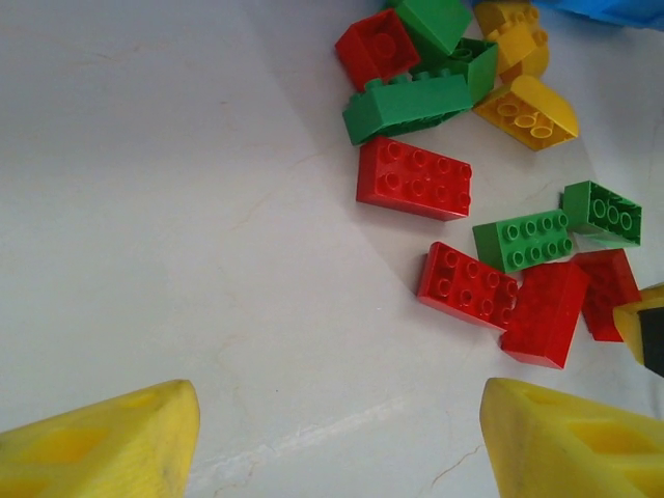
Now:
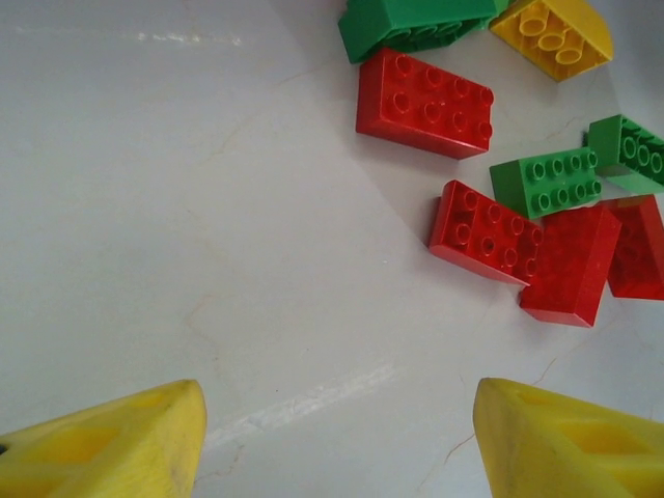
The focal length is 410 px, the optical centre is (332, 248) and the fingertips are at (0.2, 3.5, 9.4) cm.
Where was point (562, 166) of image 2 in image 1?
[535, 227]
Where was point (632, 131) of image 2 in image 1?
[601, 194]
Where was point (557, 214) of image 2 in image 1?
[531, 268]
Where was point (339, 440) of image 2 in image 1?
[338, 462]
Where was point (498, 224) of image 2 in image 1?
[476, 279]
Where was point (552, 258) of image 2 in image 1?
[528, 306]
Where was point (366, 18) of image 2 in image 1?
[365, 112]
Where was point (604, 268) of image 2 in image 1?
[573, 316]
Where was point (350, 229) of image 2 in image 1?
[350, 282]
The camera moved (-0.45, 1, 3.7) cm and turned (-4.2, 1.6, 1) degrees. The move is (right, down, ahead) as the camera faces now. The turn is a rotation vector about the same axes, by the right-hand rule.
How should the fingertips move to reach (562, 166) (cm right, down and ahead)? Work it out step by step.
Same point in image 1: (535, 227)
Lens distortion: small
Without the rotation = (535, 227) rotated by (4.2, -1.6, -1) degrees = (522, 194)
Disparity in x = 522 − 562 = -40 px
Pixels from centre = 522 − 332 = 190 px
Depth = (focal length × move right − pixels from centre × move ahead) ÷ disparity = (410 × (-0.45) − 190 × 3.7) ÷ (-40) = (-184.5 − 703) ÷ (-40) = -887.5 ÷ (-40) = 22.2 cm
Right of the camera ≈ 12.6 cm
Down from the camera ≈ -4.5 cm
From the fingertips = (right, down, depth) − fingertips = (12.6, -4.5, 22.2) − (0.2, 3.5, 9.4) = (12.4, -8.0, 12.8) cm
Between the fingers? no
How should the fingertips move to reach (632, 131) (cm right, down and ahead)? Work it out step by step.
Same point in image 1: (601, 194)
Lens distortion: small
Without the rotation = (601, 194) rotated by (4.2, -1.6, -1) degrees = (587, 160)
Disparity in x = 587 − 632 = -45 px
Pixels from centre = 587 − 332 = 255 px
Depth = (focal length × move right − pixels from centre × move ahead) ÷ disparity = (410 × (-0.45) − 255 × 3.7) ÷ (-45) = (-184.5 − 943.5) ÷ (-45) = -1128 ÷ (-45) = 25.1 cm
Right of the camera ≈ 18.6 cm
Down from the camera ≈ -7.3 cm
From the fingertips = (right, down, depth) − fingertips = (18.6, -7.3, 25.1) − (0.2, 3.5, 9.4) = (18.4, -10.8, 15.7) cm
Between the fingers? no
